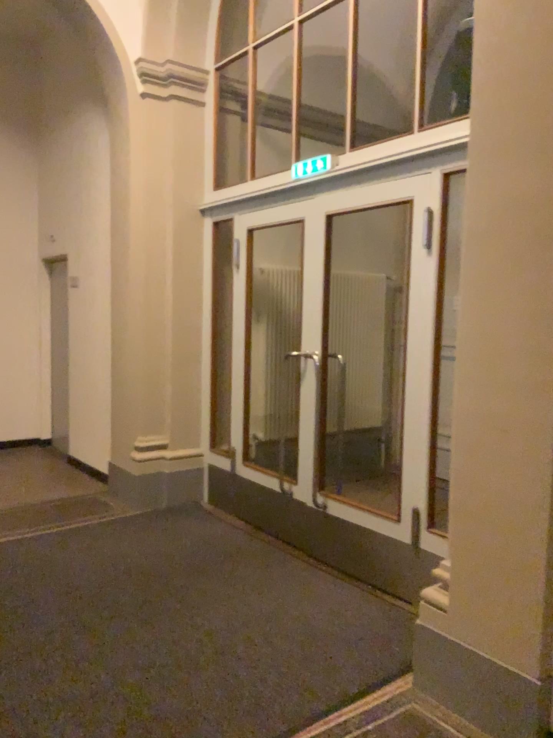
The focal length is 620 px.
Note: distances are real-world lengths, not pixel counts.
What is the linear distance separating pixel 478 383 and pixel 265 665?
147 centimetres

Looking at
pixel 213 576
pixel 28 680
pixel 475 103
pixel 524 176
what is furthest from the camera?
pixel 213 576

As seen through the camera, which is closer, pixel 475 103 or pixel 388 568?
pixel 475 103

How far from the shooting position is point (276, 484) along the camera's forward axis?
411 centimetres

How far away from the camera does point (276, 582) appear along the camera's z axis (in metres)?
3.40

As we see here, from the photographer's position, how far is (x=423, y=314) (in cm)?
305

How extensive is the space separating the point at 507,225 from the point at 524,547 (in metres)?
1.09

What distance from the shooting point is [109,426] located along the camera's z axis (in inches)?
191

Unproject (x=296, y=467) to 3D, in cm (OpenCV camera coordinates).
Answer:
(13, 67, 390)

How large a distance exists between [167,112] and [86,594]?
3.31 metres

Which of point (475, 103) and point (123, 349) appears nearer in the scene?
point (475, 103)

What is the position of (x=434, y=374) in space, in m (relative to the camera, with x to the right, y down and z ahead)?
(0.82, 0.07, 3.18)

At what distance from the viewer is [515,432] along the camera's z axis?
6.83 ft

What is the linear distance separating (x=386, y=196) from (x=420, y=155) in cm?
27

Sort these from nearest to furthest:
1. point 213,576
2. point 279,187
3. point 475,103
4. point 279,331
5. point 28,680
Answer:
point 475,103 < point 28,680 < point 213,576 < point 279,187 < point 279,331

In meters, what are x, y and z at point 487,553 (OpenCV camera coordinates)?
(0.75, 0.68, 2.19)

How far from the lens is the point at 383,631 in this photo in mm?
2895

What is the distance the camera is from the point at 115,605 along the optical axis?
3070 mm

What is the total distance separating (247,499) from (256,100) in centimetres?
274

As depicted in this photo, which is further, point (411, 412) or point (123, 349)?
point (123, 349)

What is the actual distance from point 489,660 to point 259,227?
2977mm

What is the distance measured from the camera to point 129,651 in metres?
2.66

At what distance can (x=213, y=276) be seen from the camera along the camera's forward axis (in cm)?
472
